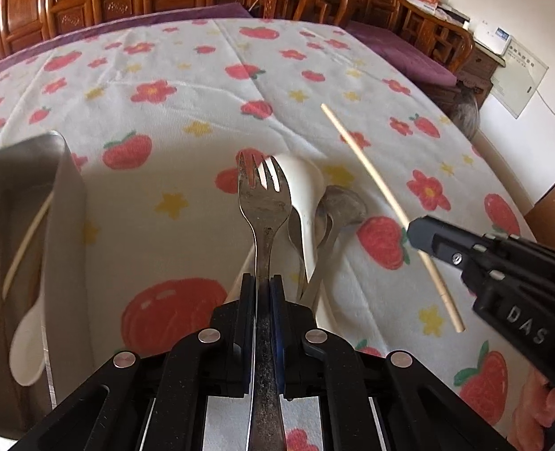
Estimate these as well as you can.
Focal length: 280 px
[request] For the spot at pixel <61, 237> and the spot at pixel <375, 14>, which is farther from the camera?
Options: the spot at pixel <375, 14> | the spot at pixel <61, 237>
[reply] the spot at pixel <375, 14>
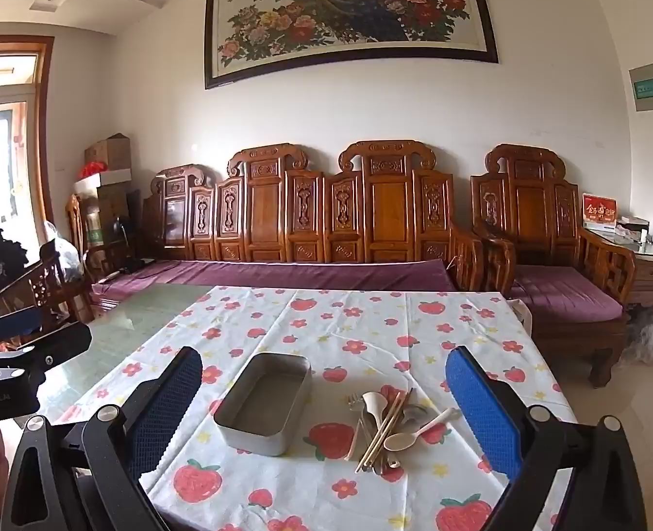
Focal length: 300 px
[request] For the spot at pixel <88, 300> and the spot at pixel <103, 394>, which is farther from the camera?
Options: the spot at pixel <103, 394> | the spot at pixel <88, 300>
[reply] the spot at pixel <88, 300>
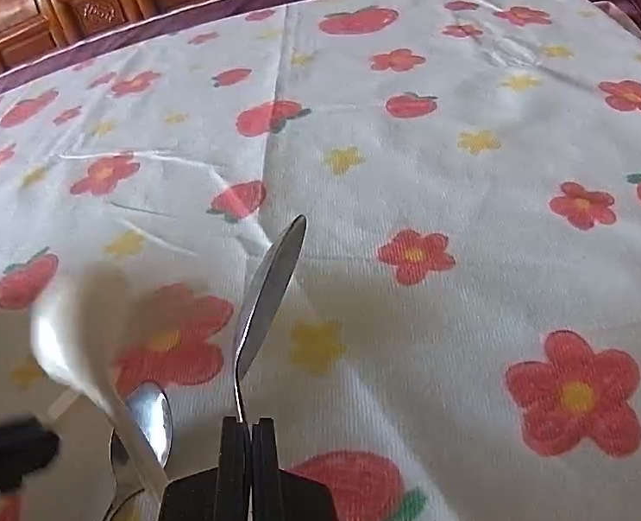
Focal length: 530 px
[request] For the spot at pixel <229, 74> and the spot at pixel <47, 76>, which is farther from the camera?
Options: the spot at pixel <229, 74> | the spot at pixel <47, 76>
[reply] the spot at pixel <47, 76>
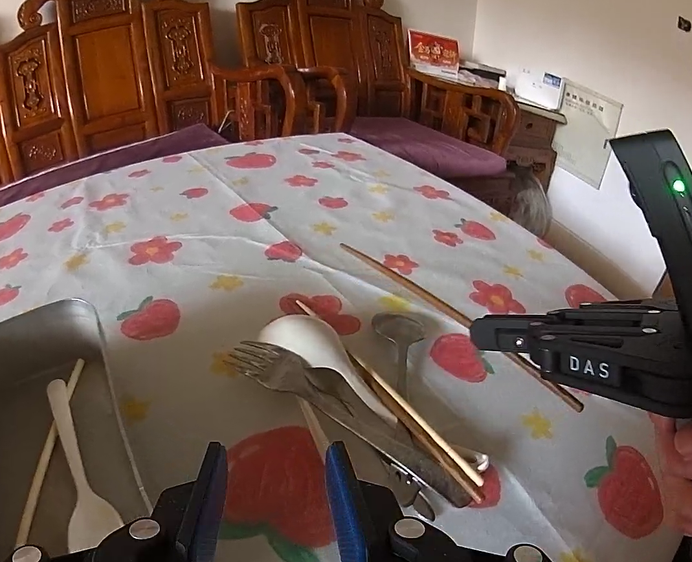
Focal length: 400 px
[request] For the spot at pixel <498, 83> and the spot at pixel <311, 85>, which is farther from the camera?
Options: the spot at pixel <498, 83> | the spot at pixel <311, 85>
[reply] the spot at pixel <498, 83>
